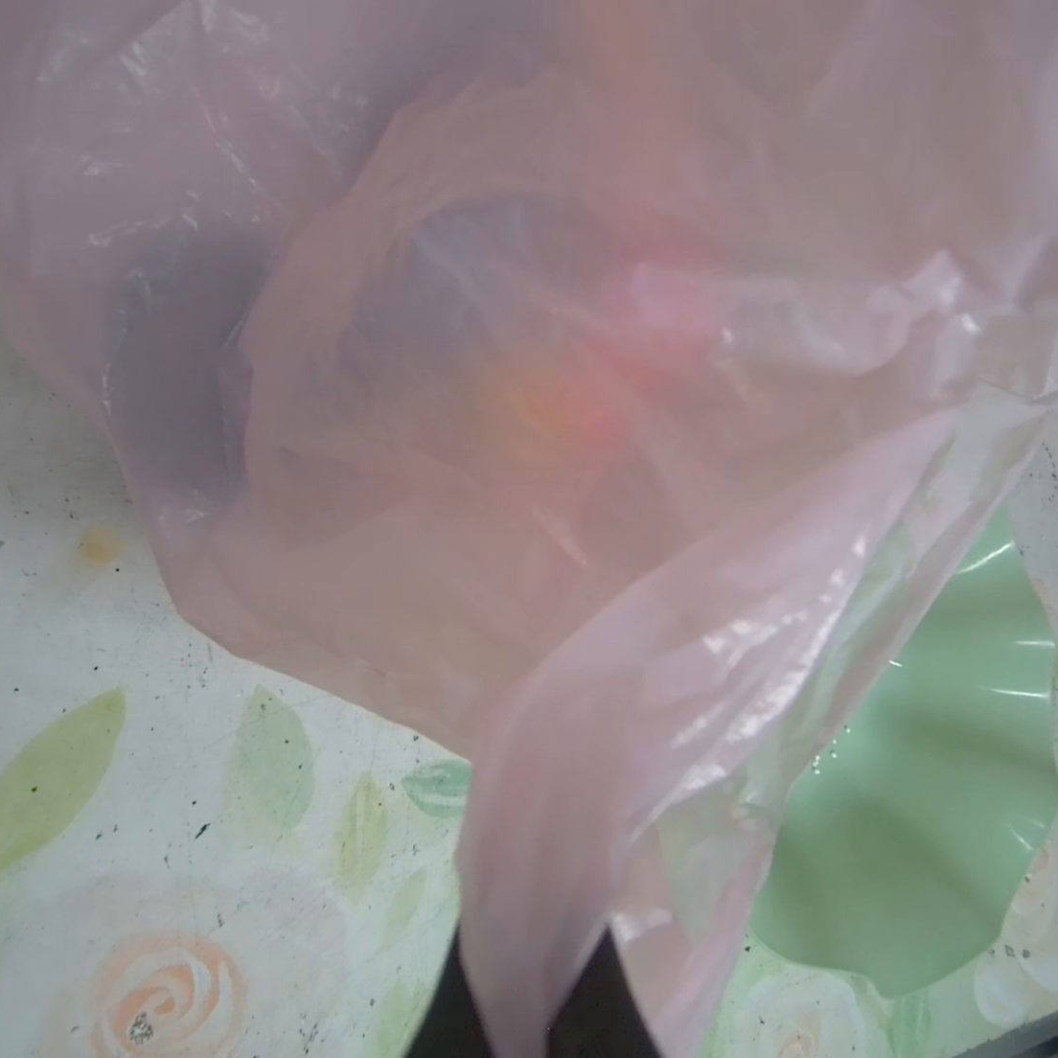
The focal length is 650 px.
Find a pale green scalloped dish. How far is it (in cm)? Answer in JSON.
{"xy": [924, 800], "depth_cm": 31.2}
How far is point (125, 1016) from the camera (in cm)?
20.2
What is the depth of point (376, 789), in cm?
24.1
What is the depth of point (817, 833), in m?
0.299
